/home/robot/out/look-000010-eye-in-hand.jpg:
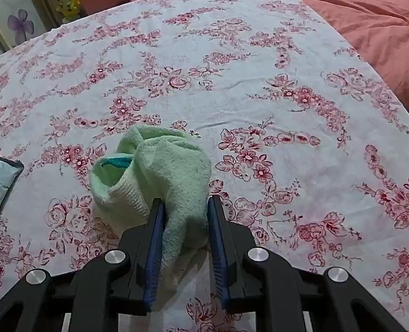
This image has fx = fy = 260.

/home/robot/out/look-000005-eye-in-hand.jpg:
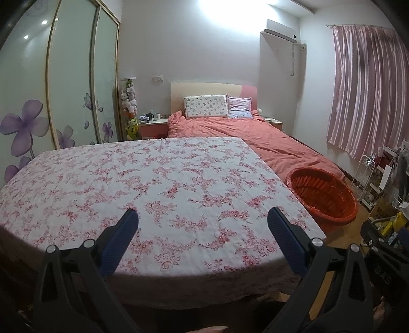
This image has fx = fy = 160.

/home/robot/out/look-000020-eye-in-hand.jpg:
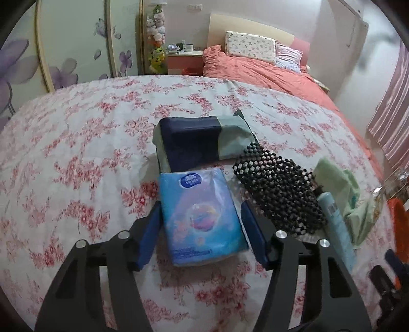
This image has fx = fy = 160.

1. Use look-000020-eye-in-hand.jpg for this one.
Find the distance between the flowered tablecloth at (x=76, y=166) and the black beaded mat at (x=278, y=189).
roughly 8.4 in
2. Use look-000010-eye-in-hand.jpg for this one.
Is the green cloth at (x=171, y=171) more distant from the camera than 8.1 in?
No.
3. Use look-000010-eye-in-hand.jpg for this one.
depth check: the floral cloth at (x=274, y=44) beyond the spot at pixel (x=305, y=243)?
Yes.
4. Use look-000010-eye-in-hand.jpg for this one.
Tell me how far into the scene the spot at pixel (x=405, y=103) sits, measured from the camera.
Maybe 19.7 in.
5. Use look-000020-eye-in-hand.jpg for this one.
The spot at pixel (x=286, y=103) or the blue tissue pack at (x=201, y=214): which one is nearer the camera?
Looks like the blue tissue pack at (x=201, y=214).
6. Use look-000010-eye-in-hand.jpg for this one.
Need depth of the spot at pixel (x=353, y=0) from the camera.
It's 31.0 in away.
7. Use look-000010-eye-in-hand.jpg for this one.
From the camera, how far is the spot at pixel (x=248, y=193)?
Its depth is about 5.4 in.
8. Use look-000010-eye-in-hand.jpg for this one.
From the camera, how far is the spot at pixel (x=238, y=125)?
It's about 6.4 in away.
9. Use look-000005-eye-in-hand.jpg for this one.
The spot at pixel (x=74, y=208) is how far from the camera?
It's about 10.6 in away.
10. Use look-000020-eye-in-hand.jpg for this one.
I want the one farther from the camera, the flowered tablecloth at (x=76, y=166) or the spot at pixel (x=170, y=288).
The flowered tablecloth at (x=76, y=166) lies farther out.
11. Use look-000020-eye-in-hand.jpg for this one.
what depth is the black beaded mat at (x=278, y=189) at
5.0 in.
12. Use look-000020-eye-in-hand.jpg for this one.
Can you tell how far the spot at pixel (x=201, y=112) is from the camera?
Approximately 8.4 in.
